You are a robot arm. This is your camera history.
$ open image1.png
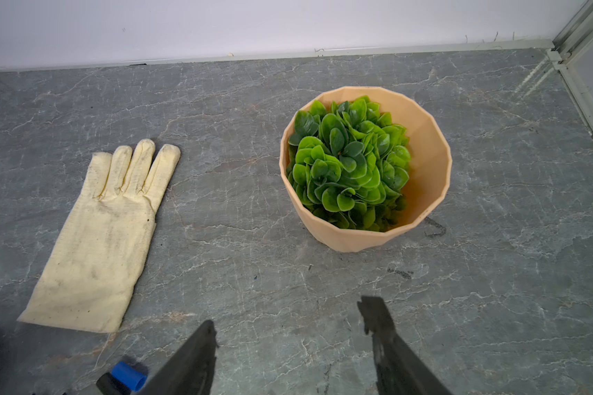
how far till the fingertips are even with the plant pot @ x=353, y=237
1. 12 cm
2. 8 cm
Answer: 2. 8 cm
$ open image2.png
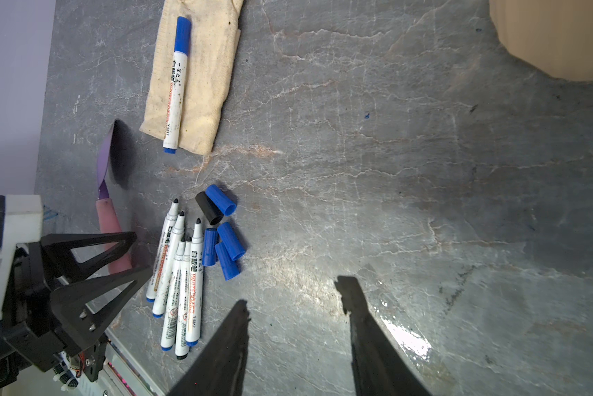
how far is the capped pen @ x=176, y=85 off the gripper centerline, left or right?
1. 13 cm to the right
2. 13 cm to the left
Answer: 2. 13 cm to the left
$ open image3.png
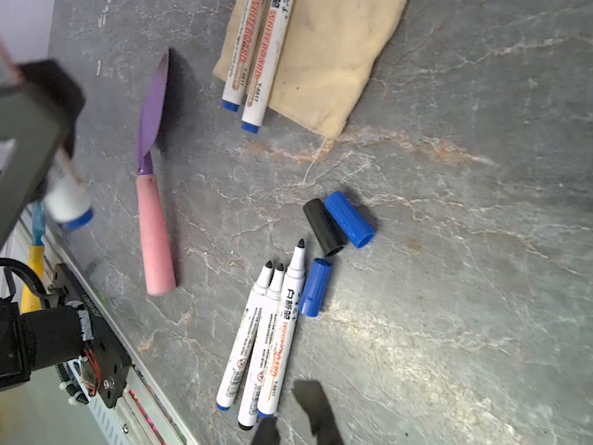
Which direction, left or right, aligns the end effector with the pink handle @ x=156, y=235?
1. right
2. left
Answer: 2. left
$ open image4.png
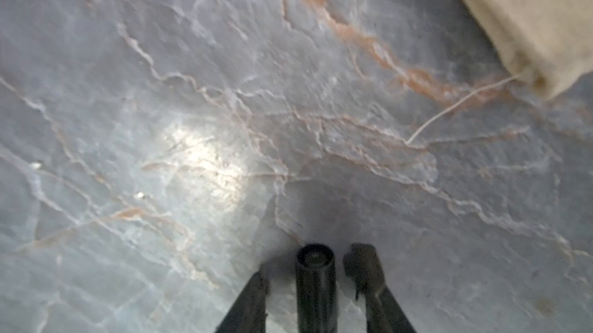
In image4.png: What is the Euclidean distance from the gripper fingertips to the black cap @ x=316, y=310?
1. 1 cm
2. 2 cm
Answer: 1. 1 cm
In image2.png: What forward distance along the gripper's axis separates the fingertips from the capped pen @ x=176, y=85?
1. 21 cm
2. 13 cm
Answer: 1. 21 cm
